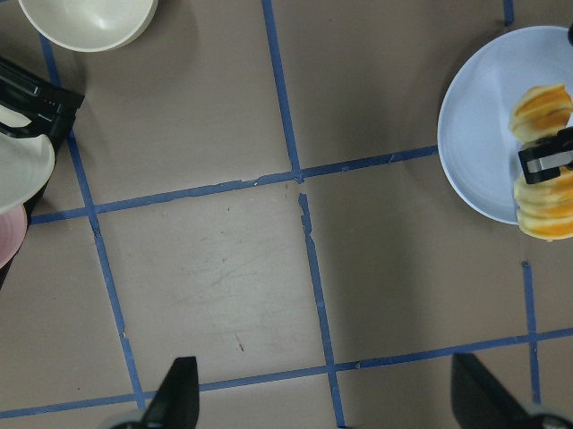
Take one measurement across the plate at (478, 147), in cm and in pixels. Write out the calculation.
True span ≈ 18.0 cm
Edges: (464, 198), (537, 27)
Span in pixels = √((537 - 464)² + (198 - 27)²) = 186 px
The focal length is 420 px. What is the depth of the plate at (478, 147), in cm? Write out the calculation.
Depth = focal length × true span / span in pixels = 420 × 18.0 / 186 = 40.6 cm
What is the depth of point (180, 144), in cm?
46.0
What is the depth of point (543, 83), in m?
0.44
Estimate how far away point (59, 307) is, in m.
0.50
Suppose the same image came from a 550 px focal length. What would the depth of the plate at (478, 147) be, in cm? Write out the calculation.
Depth = focal length × true span / span in pixels = 550 × 18.0 / 186 = 53.2 cm
